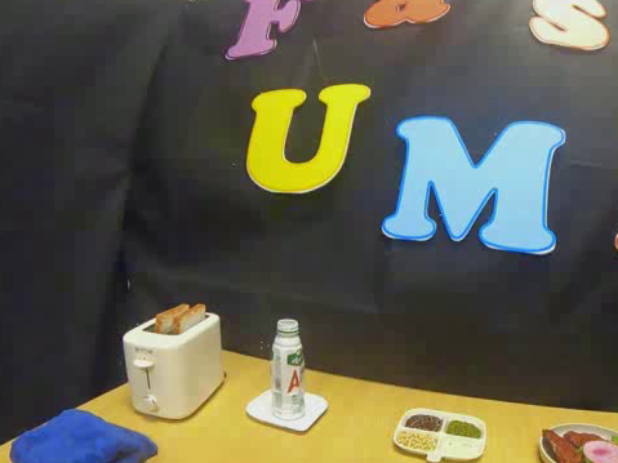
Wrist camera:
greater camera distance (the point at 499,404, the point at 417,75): The point at 417,75
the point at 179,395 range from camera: 684 millimeters
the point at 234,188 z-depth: 1105 millimeters
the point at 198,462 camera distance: 547 millimeters
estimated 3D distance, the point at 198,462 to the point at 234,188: 758 millimeters
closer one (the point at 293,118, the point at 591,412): The point at 591,412
